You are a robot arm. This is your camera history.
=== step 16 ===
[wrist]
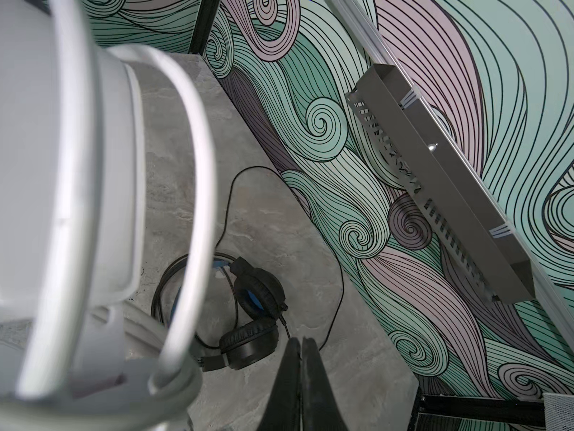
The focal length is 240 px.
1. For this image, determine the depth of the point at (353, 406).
The point at (353, 406) sits about 21.3 inches away.
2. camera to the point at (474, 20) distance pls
Maybe 14.6 inches.
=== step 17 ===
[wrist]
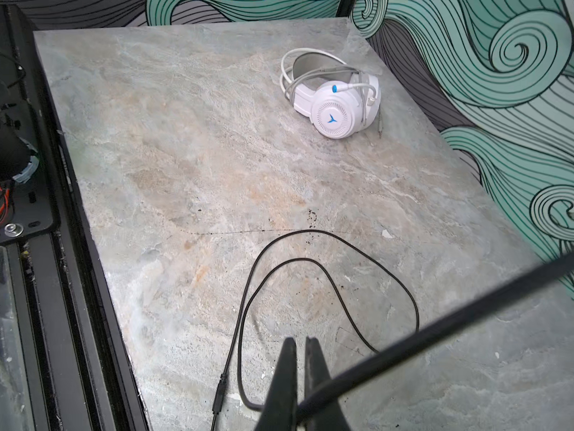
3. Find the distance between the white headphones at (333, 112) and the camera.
16.6 inches.
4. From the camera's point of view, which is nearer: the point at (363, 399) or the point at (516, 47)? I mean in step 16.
the point at (516, 47)
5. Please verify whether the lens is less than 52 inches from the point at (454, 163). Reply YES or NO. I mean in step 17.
YES
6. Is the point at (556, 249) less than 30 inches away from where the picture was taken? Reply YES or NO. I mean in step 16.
YES
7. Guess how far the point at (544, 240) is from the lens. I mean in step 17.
Somewhere near 19.2 inches.
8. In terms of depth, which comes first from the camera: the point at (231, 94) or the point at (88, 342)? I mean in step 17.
Closer: the point at (88, 342)
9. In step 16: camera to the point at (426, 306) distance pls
About 23.9 inches.
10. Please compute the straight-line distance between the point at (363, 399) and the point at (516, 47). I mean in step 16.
It's about 27.6 inches.
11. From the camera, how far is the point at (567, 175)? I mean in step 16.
I'd say 14.3 inches.
